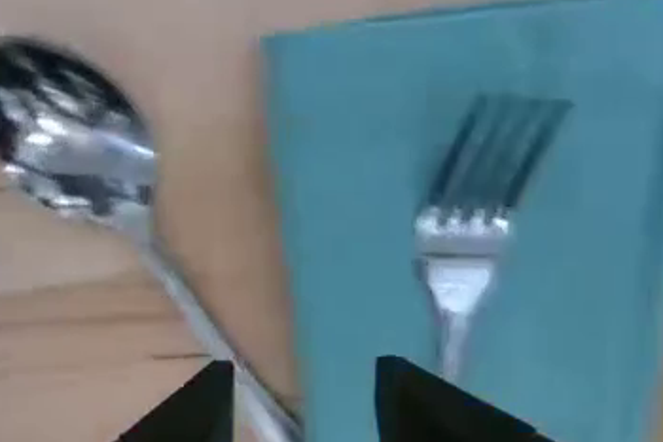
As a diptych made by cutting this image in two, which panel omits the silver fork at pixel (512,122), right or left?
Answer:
left
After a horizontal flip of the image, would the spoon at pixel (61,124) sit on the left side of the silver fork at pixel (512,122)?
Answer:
no
